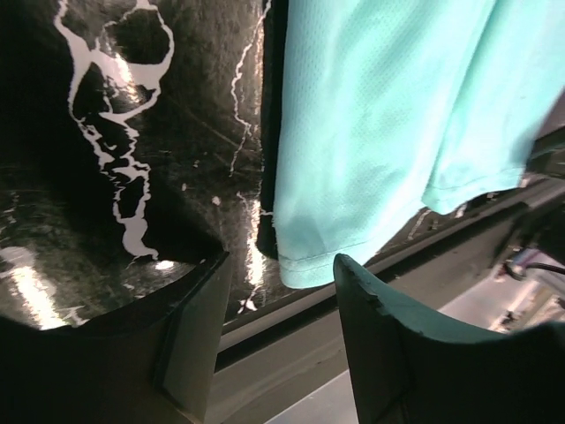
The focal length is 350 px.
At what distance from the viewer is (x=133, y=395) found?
0.07 meters

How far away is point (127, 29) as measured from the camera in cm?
8.3

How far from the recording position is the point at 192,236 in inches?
5.27

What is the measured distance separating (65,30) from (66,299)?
0.283 feet

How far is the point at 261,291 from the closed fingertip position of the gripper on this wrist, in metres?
0.04

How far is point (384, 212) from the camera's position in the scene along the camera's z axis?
0.17 m

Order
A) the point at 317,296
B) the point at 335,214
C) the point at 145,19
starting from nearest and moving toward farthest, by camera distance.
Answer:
1. the point at 145,19
2. the point at 335,214
3. the point at 317,296

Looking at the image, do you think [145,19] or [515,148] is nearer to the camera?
[145,19]

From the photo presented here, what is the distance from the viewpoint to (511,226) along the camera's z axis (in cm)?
37.9

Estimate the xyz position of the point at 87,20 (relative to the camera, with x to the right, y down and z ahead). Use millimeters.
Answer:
(-45, -45, 78)

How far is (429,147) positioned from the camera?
164 millimetres

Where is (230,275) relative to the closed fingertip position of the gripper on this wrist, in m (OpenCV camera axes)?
(-0.022, 0.008, 0.009)

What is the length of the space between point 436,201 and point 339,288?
0.10 metres

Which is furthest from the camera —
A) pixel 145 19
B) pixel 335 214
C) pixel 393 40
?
pixel 335 214

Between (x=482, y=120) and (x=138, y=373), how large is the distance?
19.8 centimetres

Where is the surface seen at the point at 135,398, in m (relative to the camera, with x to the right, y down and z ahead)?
(-0.029, 0.036, 0.067)

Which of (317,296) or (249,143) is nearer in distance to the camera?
(249,143)

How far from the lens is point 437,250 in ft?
1.00

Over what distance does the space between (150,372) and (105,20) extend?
0.08 metres

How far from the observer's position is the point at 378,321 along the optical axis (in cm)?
8.4

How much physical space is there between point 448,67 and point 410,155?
0.04 meters

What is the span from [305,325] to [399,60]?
0.579 feet

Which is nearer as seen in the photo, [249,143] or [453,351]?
[453,351]

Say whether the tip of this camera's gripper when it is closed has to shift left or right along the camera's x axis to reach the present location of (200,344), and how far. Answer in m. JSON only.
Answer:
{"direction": "left", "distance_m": 0.024}

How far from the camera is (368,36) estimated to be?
11.2 cm

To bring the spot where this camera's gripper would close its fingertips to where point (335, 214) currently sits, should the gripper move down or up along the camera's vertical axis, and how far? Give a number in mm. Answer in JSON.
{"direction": "up", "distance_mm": 20}

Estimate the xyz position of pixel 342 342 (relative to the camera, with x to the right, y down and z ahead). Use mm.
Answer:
(49, 107, 289)
